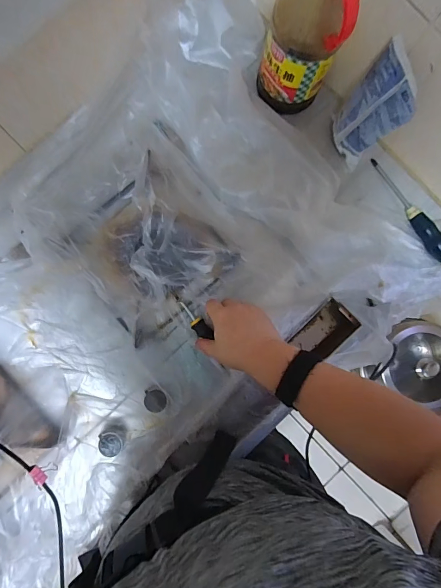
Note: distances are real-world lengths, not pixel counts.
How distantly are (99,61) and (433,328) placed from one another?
1154 millimetres

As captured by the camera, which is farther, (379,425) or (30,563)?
(30,563)

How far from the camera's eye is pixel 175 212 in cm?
50.7

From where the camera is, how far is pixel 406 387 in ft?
4.34

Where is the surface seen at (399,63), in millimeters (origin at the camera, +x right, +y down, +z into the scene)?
(224, -288, 478)

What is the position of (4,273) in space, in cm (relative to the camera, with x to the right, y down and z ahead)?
(-34.0, -3.2, 55.2)

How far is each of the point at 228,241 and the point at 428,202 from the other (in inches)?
13.66

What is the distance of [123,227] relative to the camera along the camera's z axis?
553 mm

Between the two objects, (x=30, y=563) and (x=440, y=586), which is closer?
(x=440, y=586)

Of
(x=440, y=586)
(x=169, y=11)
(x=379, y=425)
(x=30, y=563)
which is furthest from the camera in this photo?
(x=169, y=11)

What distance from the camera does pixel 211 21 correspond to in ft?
1.91

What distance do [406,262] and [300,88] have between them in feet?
1.03

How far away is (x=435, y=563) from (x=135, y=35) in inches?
26.53

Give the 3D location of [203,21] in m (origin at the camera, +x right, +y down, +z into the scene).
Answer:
(-0.028, -0.423, 0.584)

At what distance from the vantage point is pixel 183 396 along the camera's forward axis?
1.708 feet

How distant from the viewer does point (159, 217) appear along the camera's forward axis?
53.7 cm

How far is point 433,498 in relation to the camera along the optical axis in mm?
308

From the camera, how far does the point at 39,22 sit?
45.9cm

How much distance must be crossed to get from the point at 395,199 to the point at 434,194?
6.1 centimetres

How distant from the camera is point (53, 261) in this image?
1.564 ft

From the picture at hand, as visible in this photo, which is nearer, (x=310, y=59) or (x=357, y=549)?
(x=357, y=549)

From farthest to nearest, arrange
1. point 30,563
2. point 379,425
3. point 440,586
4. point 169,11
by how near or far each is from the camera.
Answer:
point 169,11
point 30,563
point 379,425
point 440,586

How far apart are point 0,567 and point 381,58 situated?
87.0 centimetres
